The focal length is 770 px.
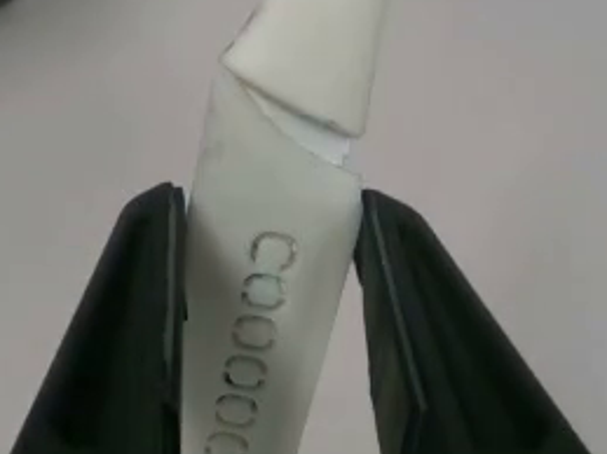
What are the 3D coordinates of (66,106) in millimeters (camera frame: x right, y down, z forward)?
(-120, -61, 378)

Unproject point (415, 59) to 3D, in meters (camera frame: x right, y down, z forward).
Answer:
(0.057, -0.088, 0.414)

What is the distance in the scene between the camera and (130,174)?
365 millimetres

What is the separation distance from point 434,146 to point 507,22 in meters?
0.092

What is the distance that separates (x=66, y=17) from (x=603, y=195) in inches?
11.38

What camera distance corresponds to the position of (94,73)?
0.387 meters

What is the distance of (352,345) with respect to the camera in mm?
341

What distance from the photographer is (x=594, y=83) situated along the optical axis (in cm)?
42.2

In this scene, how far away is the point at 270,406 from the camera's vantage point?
0.136 meters

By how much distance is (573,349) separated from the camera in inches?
14.13

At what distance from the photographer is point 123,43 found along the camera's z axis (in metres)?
0.397

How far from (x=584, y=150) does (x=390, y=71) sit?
0.105m

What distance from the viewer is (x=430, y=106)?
1.323 ft

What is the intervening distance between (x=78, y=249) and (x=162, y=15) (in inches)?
5.55

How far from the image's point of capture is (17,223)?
1.144ft

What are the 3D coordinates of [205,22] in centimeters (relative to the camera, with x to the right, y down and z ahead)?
(-5.4, -10.9, 40.7)

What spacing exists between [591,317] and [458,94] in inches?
5.04
